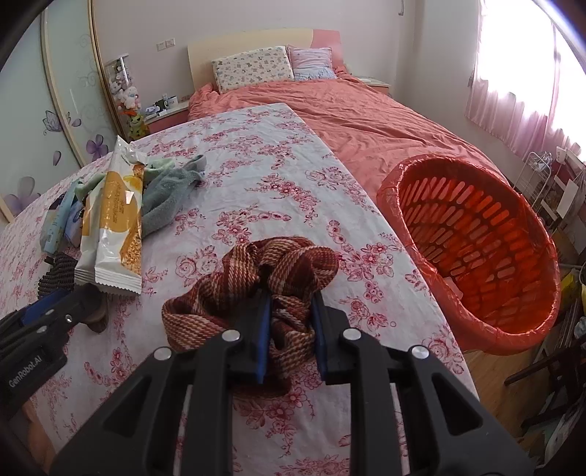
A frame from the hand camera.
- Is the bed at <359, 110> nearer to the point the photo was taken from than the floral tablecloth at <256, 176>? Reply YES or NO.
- NO
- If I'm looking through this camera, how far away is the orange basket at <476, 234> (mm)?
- ~296 mm
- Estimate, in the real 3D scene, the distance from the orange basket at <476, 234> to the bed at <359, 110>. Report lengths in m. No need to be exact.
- ~1.09 m
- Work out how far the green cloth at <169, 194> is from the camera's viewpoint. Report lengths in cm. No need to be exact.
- ~17 cm
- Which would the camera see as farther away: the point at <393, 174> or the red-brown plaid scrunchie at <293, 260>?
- The point at <393, 174>
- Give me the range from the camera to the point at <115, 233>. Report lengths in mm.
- ~129 mm
